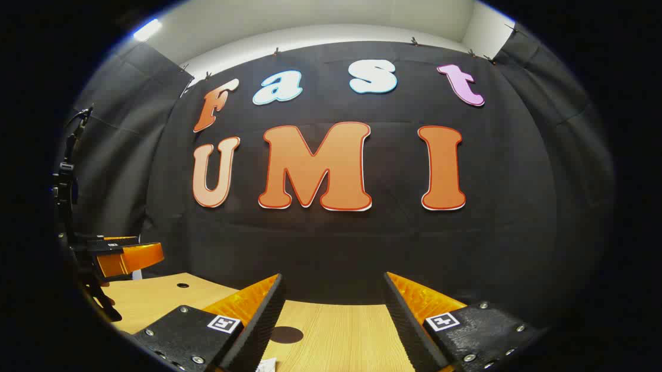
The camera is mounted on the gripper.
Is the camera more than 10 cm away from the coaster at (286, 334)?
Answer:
yes
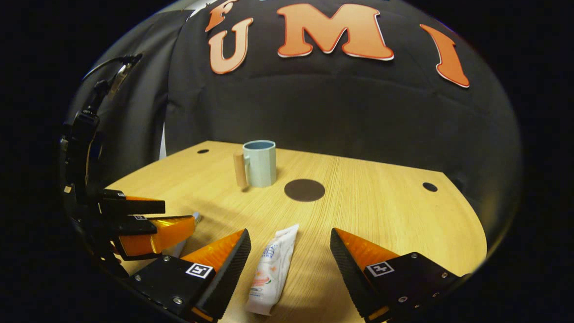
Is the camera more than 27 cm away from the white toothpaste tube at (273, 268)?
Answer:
no
